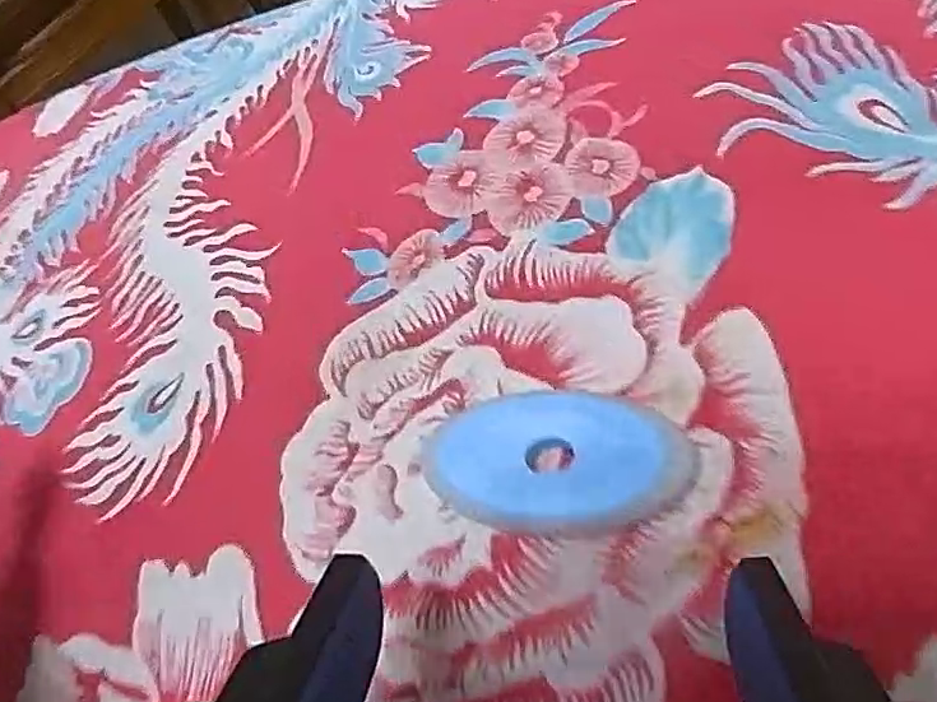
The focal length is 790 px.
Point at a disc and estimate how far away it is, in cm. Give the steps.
Location: (542, 463)
Edges: (423, 463), (695, 463)
Span in pixels = 695 - 423 = 272 px
Physical span: about 5.4 cm
Depth = focal length * physical span / span in pixels = 790 * 5.4 / 272 = 15.7 cm
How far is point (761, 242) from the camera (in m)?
0.169
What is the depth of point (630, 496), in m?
0.141
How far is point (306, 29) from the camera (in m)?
0.271
